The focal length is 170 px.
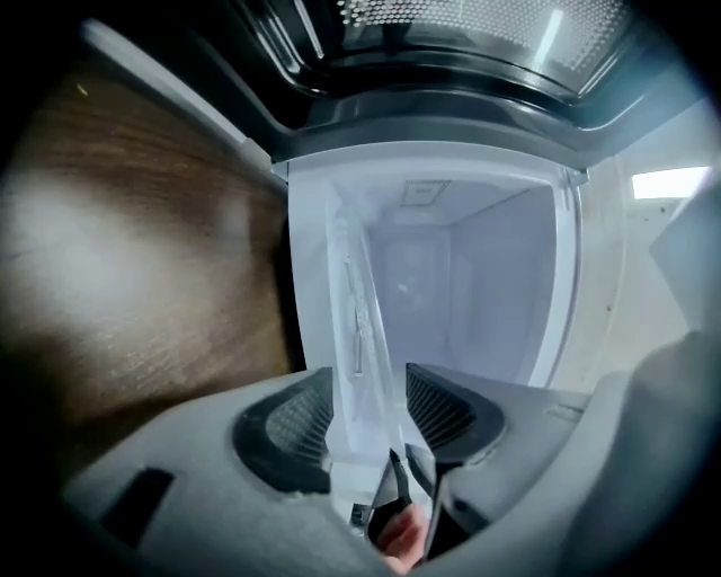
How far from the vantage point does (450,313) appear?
36.6cm

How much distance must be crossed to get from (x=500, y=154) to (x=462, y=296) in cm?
27.2

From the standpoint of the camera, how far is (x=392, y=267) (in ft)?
1.223

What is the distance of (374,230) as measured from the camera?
34.2cm

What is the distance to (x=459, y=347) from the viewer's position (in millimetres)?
324

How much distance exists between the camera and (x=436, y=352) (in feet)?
1.274

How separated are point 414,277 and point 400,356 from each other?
199mm

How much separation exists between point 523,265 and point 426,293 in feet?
0.741

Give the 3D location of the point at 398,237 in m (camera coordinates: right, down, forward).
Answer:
(0.072, -0.106, 0.354)

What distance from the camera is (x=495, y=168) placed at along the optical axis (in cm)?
8.9

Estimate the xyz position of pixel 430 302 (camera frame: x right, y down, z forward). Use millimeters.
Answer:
(151, 37, 373)

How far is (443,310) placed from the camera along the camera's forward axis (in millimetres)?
371

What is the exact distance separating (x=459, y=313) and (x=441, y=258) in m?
0.123

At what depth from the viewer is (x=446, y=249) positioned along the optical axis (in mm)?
339

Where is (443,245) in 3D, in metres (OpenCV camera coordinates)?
(0.167, -0.088, 0.339)

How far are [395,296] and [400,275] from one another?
50 millimetres

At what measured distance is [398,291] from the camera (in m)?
0.381
